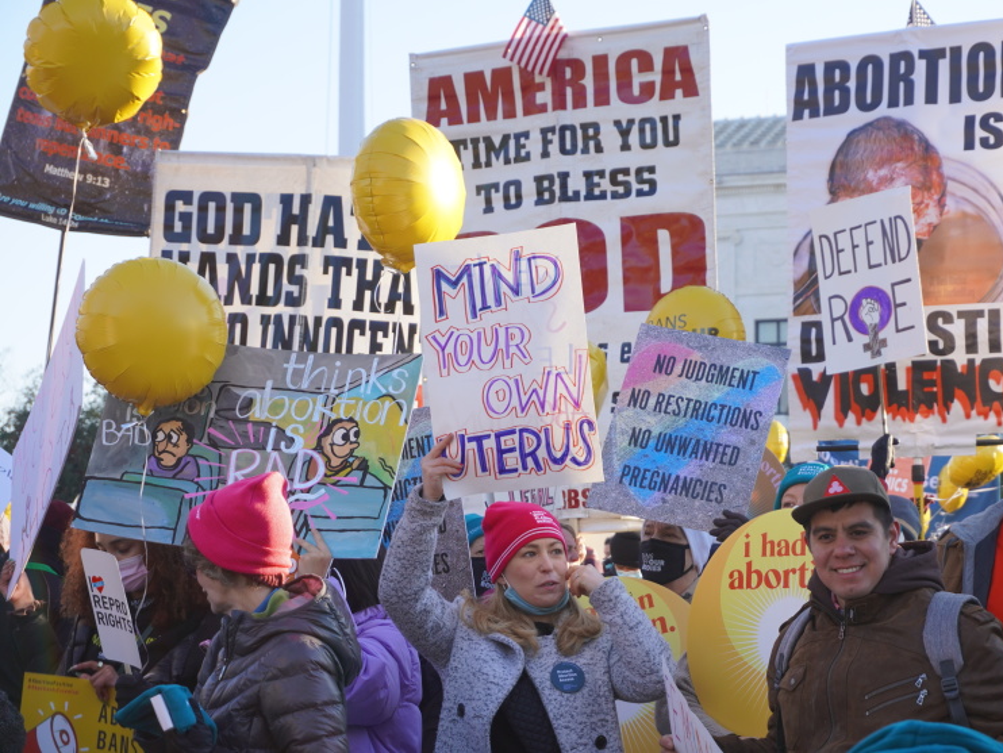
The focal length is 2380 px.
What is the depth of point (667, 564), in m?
6.103
